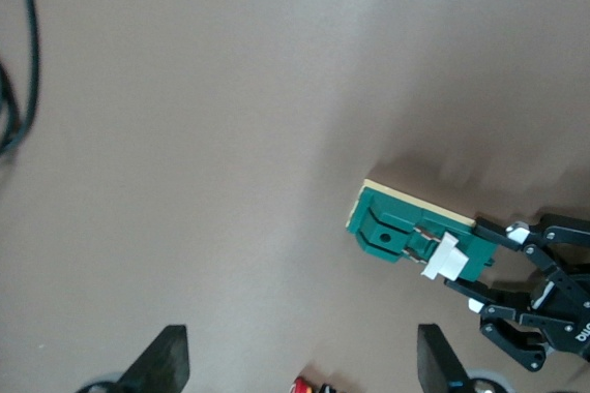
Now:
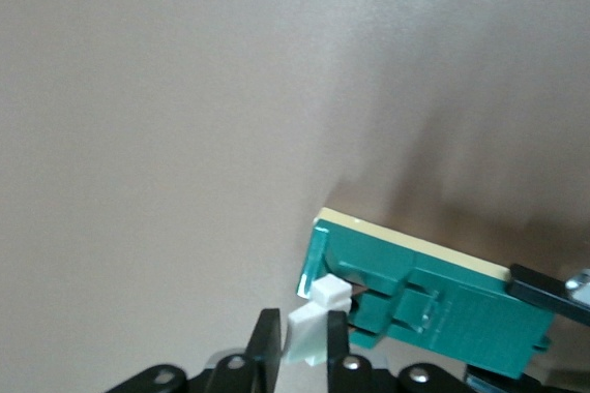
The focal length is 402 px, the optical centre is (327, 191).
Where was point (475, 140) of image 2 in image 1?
[462, 143]
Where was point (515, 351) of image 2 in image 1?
[475, 265]
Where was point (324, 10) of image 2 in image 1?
[378, 60]
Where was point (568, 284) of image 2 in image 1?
[507, 229]
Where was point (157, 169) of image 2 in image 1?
[253, 148]
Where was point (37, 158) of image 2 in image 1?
[162, 136]
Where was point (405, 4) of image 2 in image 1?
[428, 62]
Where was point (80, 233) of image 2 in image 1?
[188, 188]
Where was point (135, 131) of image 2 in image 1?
[239, 123]
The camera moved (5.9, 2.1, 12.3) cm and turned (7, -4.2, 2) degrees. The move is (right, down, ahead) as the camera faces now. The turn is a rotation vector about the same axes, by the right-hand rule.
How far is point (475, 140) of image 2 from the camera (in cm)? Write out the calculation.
In image 1: (462, 143)
Lens distortion: small
With the camera's turn undone = (462, 143) rotated by (-7, 4.2, -2) degrees = (494, 186)
Shift in y = 186 - 140 = 46 px
Pixels from centre = 186 - 191 = -5 px
Depth = (focal length * move down - pixels from centre * move ahead) / shift = (402 * 2.1 - (-5) * 12.3) / 46 = (844.2 - (-61.5)) / 46 = 905.7 / 46 = 19.7 cm
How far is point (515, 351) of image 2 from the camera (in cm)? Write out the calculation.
In image 1: (475, 265)
Lens distortion: small
With the camera's turn undone = (475, 265) rotated by (-7, 4.2, -2) degrees = (518, 314)
Shift in y = 314 - 351 = -37 px
Pixels from centre = 314 - 191 = 123 px
Depth = (focal length * move down - pixels from centre * move ahead) / shift = (402 * 2.1 - 123 * 12.3) / (-37) = (844.2 - 1512.9) / (-37) = -668.7 / (-37) = 18.1 cm
